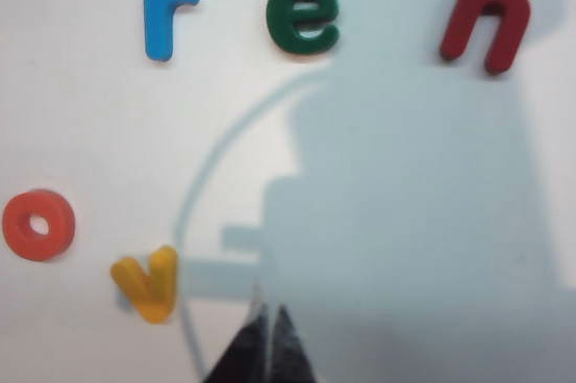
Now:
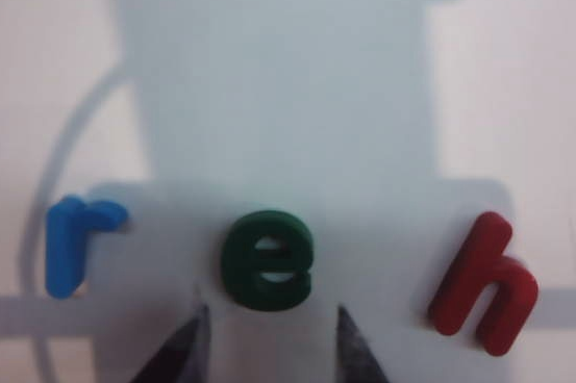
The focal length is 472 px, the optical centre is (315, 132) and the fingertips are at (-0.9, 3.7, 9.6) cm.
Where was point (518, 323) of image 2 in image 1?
[516, 39]
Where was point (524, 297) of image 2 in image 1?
[517, 13]
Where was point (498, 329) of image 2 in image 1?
[498, 47]
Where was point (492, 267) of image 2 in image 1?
out of view
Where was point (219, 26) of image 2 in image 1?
out of view
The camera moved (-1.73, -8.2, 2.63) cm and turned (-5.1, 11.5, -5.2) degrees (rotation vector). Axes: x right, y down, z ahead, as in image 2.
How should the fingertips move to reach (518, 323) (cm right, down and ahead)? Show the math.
Same point in image 1: (516, 39)
Lens distortion: small
Without the rotation = (516, 39) rotated by (5.1, -11.5, 5.2) degrees = (423, 16)
Shift in y = 16 - 323 = -307 px
Pixels from centre = 16 - 132 = -116 px
Depth = (focal length × move down - pixels from centre × move ahead) / shift = (472 × (-8.2) - (-116) × 2.63) / (-307) = (-3870.4 - (-305.08)) / (-307) = -3565.32 / (-307) = 11.6 cm
Right of the camera = (x - centre x) × depth / focal length = (518 - 315) × 11.6 / 472 = 5.0 cm
Down from the camera = (y - centre y) × depth / focal length = (323 - 132) × 11.6 / 472 = 4.7 cm
From the fingertips = (right, down, depth) - fingertips = (5.0, 4.7, 11.6) - (-0.9, 3.7, 9.6) = (5.9, 1.0, 2.0) cm
If I closed now, would that point be between the fingertips? no
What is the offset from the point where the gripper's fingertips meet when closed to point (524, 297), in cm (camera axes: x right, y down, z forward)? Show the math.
Same point in image 1: (517, 13)
Lens distortion: small
Without the rotation = (517, 13) rotated by (5.1, -11.5, 5.2) degrees = (427, -10)
Shift in y = -10 - 297 = -307 px
Pixels from centre = -10 - 132 = -142 px
Depth = (focal length × move down - pixels from centre × move ahead) / shift = (472 × (-8.2) - (-142) × 2.63) / (-307) = (-3870.4 - (-373.46)) / (-307) = -3496.94 / (-307) = 11.4 cm
Right of the camera = (x - centre x) × depth / focal length = (524 - 315) × 11.4 / 472 = 5.0 cm
Down from the camera = (y - centre y) × depth / focal length = (297 - 132) × 11.4 / 472 = 4.0 cm
From the fingertips = (right, down, depth) - fingertips = (5.0, 4.0, 11.4) - (-0.9, 3.7, 9.6) = (5.9, 0.3, 1.8) cm
If I closed now, would that point be between the fingertips? no
